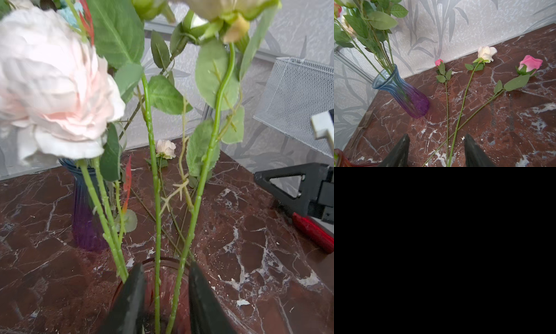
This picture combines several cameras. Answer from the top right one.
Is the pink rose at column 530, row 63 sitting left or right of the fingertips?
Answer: right
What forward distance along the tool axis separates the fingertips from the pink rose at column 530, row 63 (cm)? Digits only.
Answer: 21.7
